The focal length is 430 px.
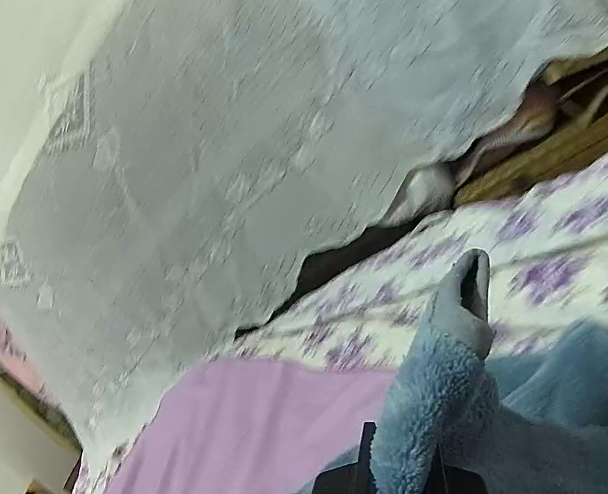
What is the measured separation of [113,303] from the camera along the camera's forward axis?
34.03 inches

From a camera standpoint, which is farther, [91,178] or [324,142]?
[91,178]

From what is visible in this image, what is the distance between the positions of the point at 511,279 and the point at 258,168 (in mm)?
436

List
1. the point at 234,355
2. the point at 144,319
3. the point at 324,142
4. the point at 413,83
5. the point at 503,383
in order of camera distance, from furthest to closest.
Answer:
the point at 144,319, the point at 234,355, the point at 324,142, the point at 413,83, the point at 503,383

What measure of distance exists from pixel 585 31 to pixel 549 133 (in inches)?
6.09

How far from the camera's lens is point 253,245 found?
715mm

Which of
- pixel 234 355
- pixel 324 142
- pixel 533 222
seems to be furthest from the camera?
pixel 234 355

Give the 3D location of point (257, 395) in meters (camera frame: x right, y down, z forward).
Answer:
(-0.064, 0.183, 0.516)

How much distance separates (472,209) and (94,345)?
89.0cm

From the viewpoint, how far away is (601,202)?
0.28 m

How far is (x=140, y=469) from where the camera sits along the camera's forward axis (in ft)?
2.17

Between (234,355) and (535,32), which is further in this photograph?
(234,355)

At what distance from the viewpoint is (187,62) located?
1.985 ft

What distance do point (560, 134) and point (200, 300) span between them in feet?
2.17

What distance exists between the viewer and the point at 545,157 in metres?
0.45

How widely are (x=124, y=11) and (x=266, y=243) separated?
48.5 centimetres

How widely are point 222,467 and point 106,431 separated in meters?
0.72

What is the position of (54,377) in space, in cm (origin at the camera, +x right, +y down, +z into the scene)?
(-73.1, 31.7, 103.5)

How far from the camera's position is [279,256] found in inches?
27.96

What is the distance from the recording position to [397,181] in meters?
0.57

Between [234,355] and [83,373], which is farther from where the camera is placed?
[83,373]

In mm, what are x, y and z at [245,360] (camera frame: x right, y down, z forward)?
(-90, 164, 620)

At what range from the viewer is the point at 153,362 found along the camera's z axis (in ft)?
2.96
